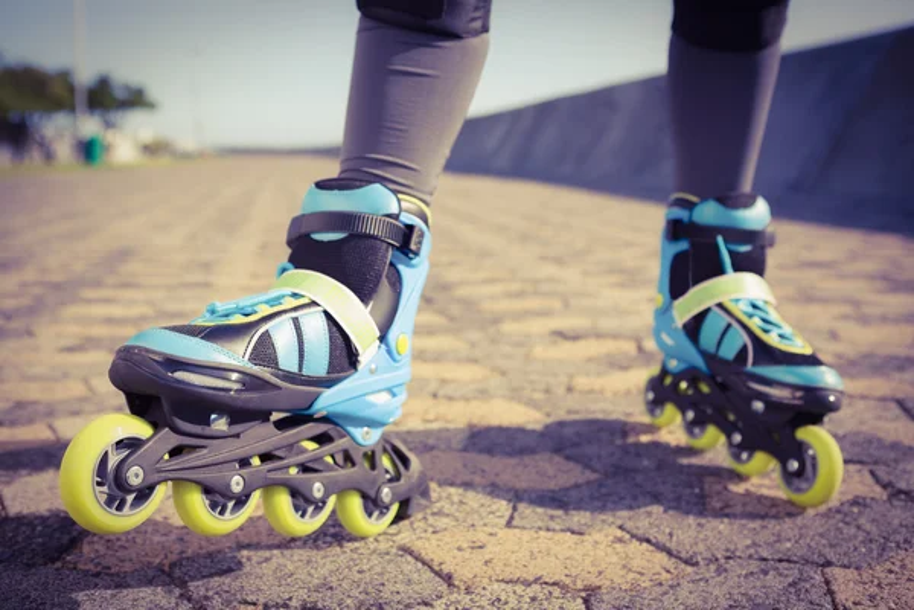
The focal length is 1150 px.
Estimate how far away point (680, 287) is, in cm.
112.9
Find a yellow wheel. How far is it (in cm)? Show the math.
Location: (99, 476)
Opposite edges: (105, 532), (108, 414)
Apparent size = sqrt((108 - 105)**2 + (532 - 414)**2) = 118 px
True size ~ 7.7 cm
Distance = focal length * true size / apparent size = 1150 * 7.7 / 118 = 75.0 cm
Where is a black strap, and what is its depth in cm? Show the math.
Location: (358, 227)
Opposite edges: (291, 221), (424, 235)
Apparent size = sqrt((424 - 291)**2 + (235 - 221)**2) = 134 px
True size ~ 10.6 cm
Distance = focal length * true size / apparent size = 1150 * 10.6 / 134 = 91.0 cm
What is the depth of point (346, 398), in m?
0.881
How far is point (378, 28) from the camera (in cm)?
92.1
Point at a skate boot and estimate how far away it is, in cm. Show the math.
Location: (274, 389)
Opposite edges: (101, 532), (430, 246)
Apparent size = sqrt((430 - 101)**2 + (532 - 246)**2) = 436 px
True size ~ 32.4 cm
Distance = focal length * true size / apparent size = 1150 * 32.4 / 436 = 85.5 cm
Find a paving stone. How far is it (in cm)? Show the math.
Location: (546, 557)
Opposite edges: (405, 545), (686, 569)
Apparent size = sqrt((686 - 405)**2 + (569 - 545)**2) = 282 px
True size ~ 21.6 cm
Distance = focal length * true size / apparent size = 1150 * 21.6 / 282 = 88.1 cm
